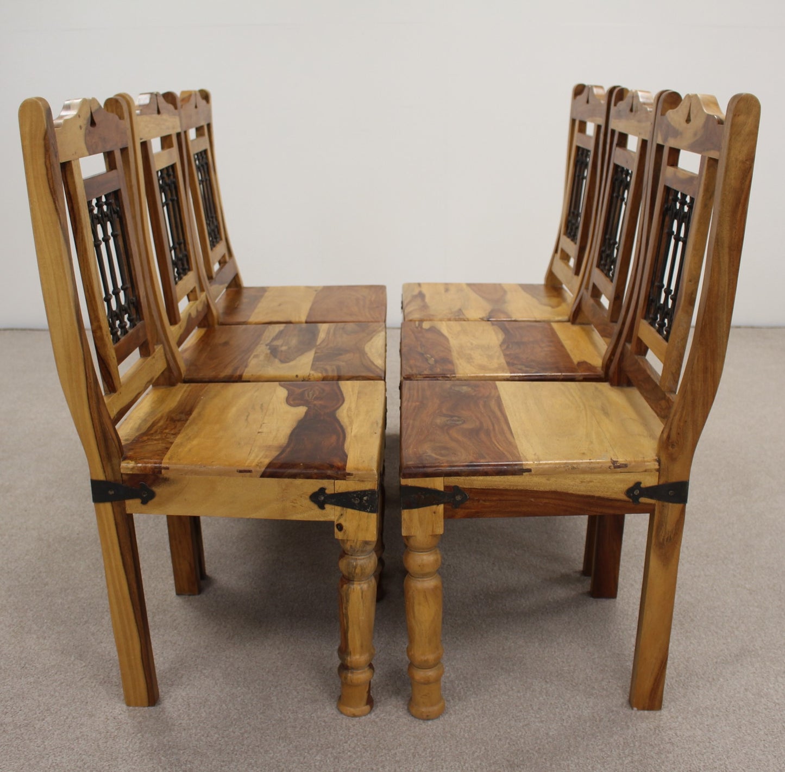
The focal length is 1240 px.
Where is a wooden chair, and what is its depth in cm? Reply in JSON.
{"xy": [594, 419], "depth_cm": 216.4}
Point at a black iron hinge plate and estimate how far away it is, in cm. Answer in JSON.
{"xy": [347, 499], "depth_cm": 201.7}
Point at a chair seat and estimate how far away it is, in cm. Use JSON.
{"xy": [259, 430], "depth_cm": 212.9}
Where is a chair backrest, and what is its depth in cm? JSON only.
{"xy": [690, 267], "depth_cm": 201.9}
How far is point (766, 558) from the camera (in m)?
2.648
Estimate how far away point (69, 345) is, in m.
1.913
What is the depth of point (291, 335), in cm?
264.8
